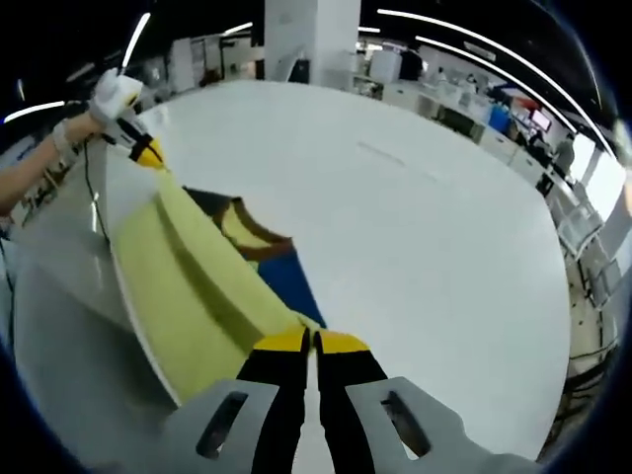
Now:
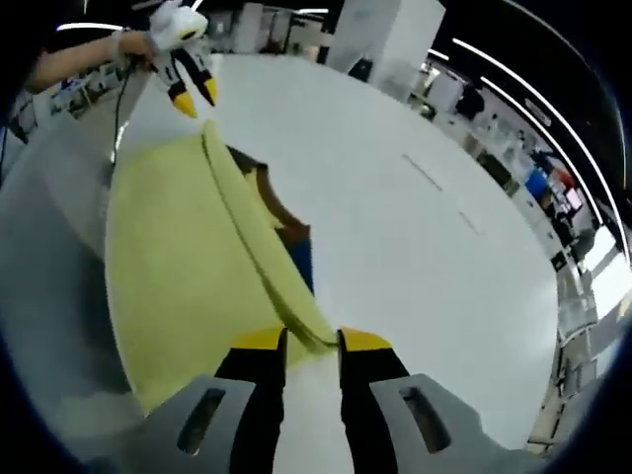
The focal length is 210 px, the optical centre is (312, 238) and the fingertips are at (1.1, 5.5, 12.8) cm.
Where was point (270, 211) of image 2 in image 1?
[254, 236]
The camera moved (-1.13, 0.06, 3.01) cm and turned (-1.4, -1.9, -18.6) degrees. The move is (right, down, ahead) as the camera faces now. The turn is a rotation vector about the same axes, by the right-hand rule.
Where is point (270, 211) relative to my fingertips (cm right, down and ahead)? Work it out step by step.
Match in image 1: (254, 236)
Lens distortion: small
Without the rotation = (254, 236) rotated by (1.4, 1.9, 18.6) degrees = (266, 214)
Disparity in x = 266 - 270 = -4 px, too small to triangulate
Estimated depth ≈ 23.5 cm
Right of the camera = (x - centre x) × depth / focal length = (270 - 312) × 23.5 / 210 = -4.7 cm
Down from the camera = (y - centre y) × depth / focal length = (211 - 238) × 23.5 / 210 = -3.0 cm
From the fingertips = (right, down, depth) - fingertips = (-4.7, -3.0, 23.5) - (1.1, 5.5, 12.8) = (-5.8, -8.5, 10.7) cm
Between the fingers? no
